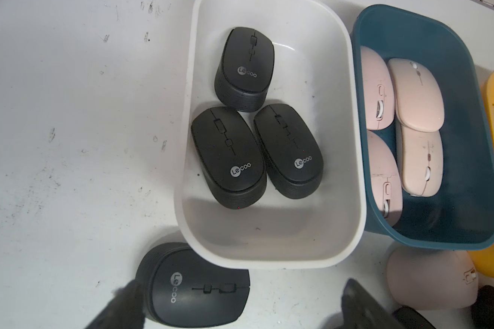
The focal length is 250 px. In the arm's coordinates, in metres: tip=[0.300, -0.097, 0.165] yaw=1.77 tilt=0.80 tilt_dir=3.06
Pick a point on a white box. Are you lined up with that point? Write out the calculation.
White box: at (189, 84)
Where the gripper would land if it went straight down: (206, 263)
Gap right in the picture ≈ -0.019 m
Gap up in the picture ≈ 0.126 m
Picture right, in the arm's axes = (cos(yaw), sin(yaw)) = (cos(1.77), sin(1.77)) = (-0.198, 0.980)
Picture up, in the arm's axes = (-sin(yaw), cos(yaw)) = (-0.980, -0.198)
Move = gap right × picture right + gap up × picture up = -0.019 × (-0.198, 0.980) + 0.126 × (-0.980, -0.198) = (-0.120, -0.044) m
Target = tip + move = (0.300, -0.097) + (-0.120, -0.044) = (0.180, -0.141) m
Length of the move = √((-0.120)² + (-0.044)²) = 0.128 m
Lined up (within 0.02 m)? 0.128 ≥ 0.02, so no
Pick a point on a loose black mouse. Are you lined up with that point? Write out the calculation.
Loose black mouse: at (194, 291)
Where the gripper would land if it went straight down: (206, 263)
Gap right in the picture ≈ -0.004 m
Gap up in the picture ≈ -0.023 m
Picture right, in the arm's axes = (cos(yaw), sin(yaw)) = (cos(1.77), sin(1.77)) = (-0.198, 0.980)
Picture up, in the arm's axes = (-sin(yaw), cos(yaw)) = (-0.980, -0.198)
Move = gap right × picture right + gap up × picture up = -0.004 × (-0.198, 0.980) + (-0.023) × (-0.980, -0.198) = (0.023, 0.001) m
Target = tip + move = (0.300, -0.097) + (0.023, 0.001) = (0.323, -0.096) m
Length of the move = √(0.023² + 0.001²) = 0.023 m
Lined up (within 0.02 m)? 0.023 ≥ 0.02, so no
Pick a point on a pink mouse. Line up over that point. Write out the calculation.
Pink mouse: at (428, 278)
Where the gripper would land if it went straight down: (206, 263)
Gap right in the picture ≈ 0.231 m
Gap up in the picture ≈ -0.023 m
Picture right, in the arm's axes = (cos(yaw), sin(yaw)) = (cos(1.77), sin(1.77)) = (-0.198, 0.980)
Picture up, in the arm's axes = (-sin(yaw), cos(yaw)) = (-0.980, -0.198)
Move = gap right × picture right + gap up × picture up = 0.231 × (-0.198, 0.980) + (-0.023) × (-0.980, -0.198) = (-0.023, 0.231) m
Target = tip + move = (0.300, -0.097) + (-0.023, 0.231) = (0.277, 0.134) m
Length of the move = √((-0.023)² + 0.231²) = 0.232 m
Lined up before moving (within 0.02 m)? 0.232 ≥ 0.02, so no
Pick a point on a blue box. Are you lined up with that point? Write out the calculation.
Blue box: at (466, 147)
Where the gripper would land if it went straight down: (206, 263)
Gap right in the picture ≈ 0.304 m
Gap up in the picture ≈ 0.108 m
Picture right, in the arm's axes = (cos(yaw), sin(yaw)) = (cos(1.77), sin(1.77)) = (-0.198, 0.980)
Picture up, in the arm's axes = (-sin(yaw), cos(yaw)) = (-0.980, -0.198)
Move = gap right × picture right + gap up × picture up = 0.304 × (-0.198, 0.980) + 0.108 × (-0.980, -0.198) = (-0.166, 0.277) m
Target = tip + move = (0.300, -0.097) + (-0.166, 0.277) = (0.134, 0.180) m
Length of the move = √((-0.166)² + 0.277²) = 0.323 m
Lined up (within 0.02 m)? 0.323 ≥ 0.02, so no
